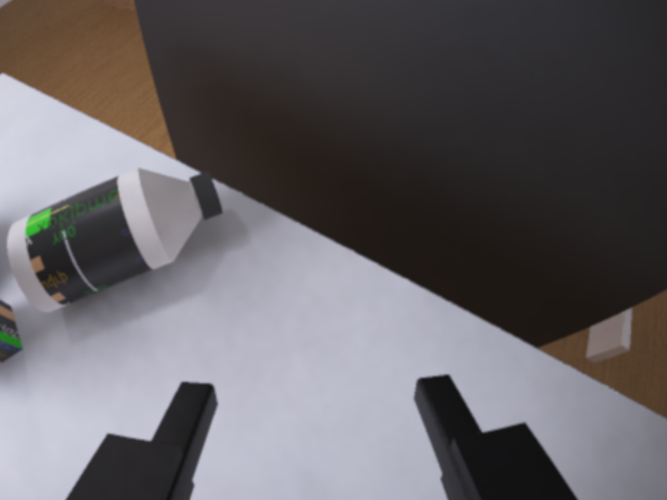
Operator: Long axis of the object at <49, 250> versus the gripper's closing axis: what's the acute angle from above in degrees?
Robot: around 26°
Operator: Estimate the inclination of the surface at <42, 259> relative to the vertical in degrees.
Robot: around 57°
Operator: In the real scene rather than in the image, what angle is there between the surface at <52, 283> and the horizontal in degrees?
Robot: around 62°
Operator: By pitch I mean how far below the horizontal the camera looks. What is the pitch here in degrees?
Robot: around 62°
